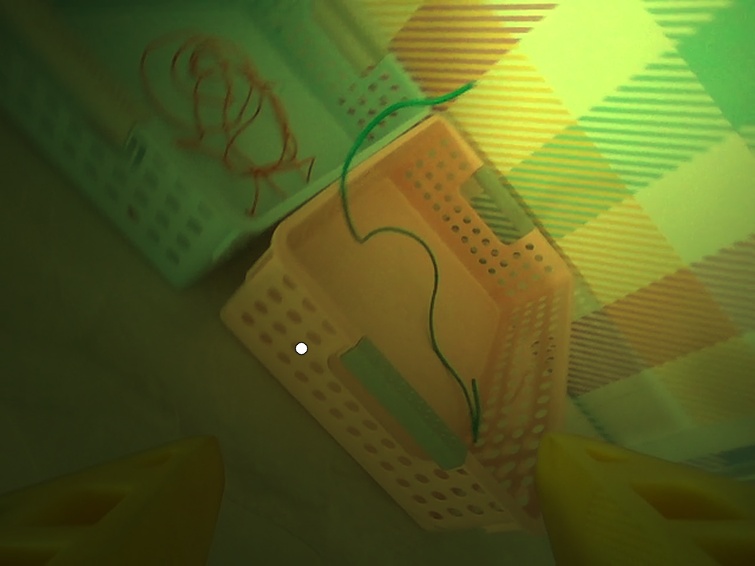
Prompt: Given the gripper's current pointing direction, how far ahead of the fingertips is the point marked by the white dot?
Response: 14 centimeters

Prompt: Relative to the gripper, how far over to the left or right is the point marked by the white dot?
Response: left 4 centimeters

